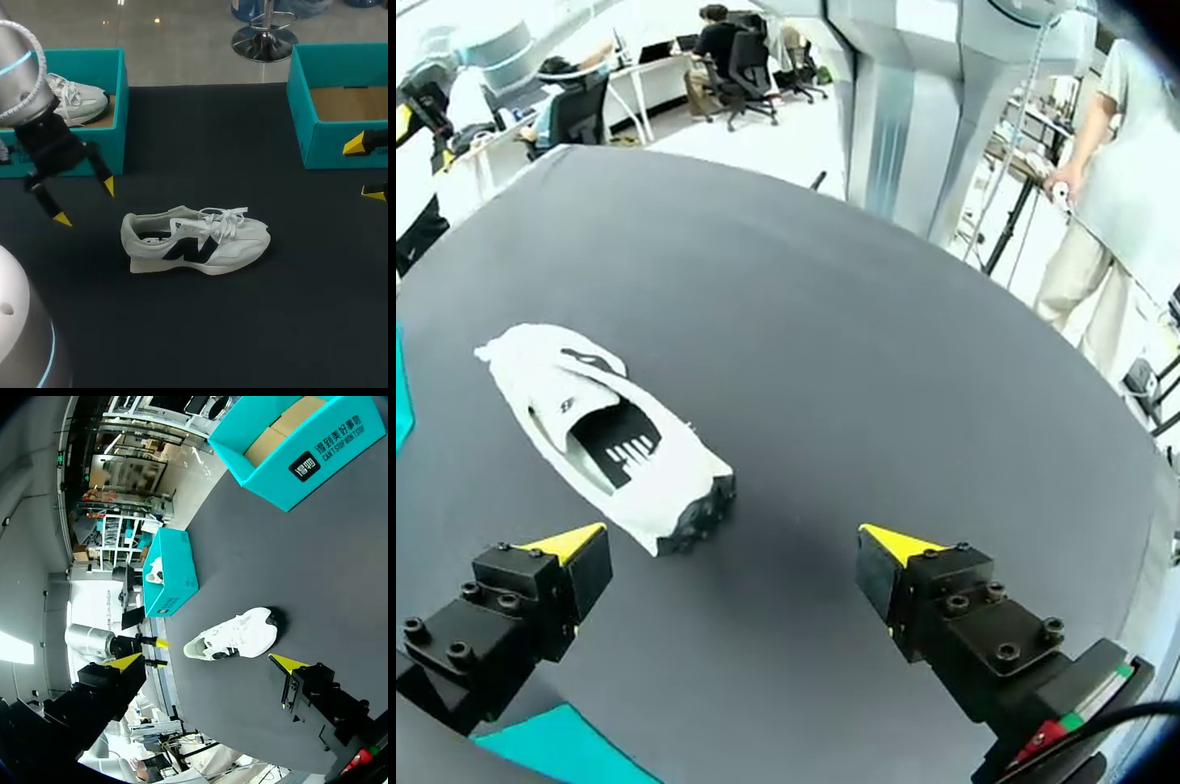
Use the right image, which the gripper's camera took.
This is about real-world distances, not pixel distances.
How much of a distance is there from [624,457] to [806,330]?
0.207m

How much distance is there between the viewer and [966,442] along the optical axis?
291mm

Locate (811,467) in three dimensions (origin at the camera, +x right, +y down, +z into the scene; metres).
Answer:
(0.020, 0.061, 0.276)

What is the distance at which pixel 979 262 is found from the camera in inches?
56.29

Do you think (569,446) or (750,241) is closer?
(569,446)

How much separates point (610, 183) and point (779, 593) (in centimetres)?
68.3

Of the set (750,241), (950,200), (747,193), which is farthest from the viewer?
(950,200)

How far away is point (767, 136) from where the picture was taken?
220.4 centimetres

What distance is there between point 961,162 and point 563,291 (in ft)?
2.575

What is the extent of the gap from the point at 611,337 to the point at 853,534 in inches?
11.97

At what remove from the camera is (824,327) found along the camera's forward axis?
34.1 centimetres

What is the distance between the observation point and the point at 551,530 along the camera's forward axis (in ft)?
0.772

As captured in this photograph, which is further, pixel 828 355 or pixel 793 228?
pixel 793 228

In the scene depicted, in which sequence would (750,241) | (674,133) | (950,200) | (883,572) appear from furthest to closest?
(674,133) → (950,200) → (750,241) → (883,572)

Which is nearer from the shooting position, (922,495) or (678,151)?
(922,495)

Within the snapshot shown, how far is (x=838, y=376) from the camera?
1.035 feet

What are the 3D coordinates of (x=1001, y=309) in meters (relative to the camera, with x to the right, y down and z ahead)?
(0.275, -0.104, 0.371)

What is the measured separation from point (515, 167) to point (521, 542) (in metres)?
3.286

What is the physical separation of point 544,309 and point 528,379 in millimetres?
197

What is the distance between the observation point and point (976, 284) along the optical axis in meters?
0.388

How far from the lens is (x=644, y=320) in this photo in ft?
1.116

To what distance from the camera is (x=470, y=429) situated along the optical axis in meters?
0.271

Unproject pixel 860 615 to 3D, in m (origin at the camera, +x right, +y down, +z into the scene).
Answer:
(0.062, 0.168, 0.222)
